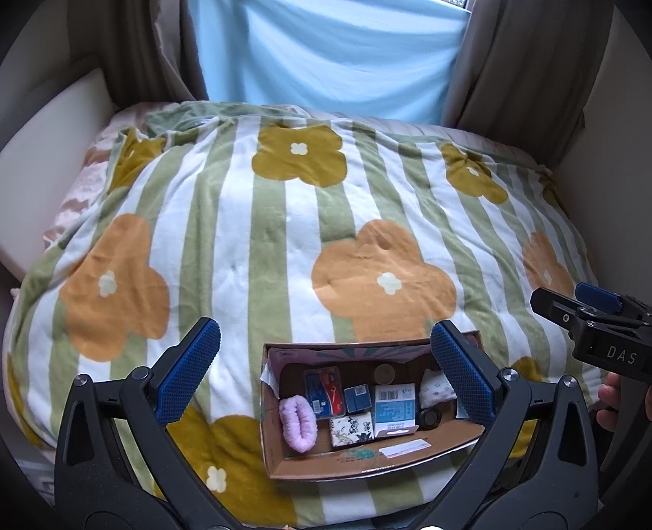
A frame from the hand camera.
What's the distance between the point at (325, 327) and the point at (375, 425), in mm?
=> ~192 mm
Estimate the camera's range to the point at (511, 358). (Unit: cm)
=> Around 38.3 cm.
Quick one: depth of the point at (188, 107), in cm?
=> Its depth is about 68.0 cm.
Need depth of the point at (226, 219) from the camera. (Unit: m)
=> About 0.502 m from the camera.
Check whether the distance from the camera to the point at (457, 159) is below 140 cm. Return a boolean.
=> True
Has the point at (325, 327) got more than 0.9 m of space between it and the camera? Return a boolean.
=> False
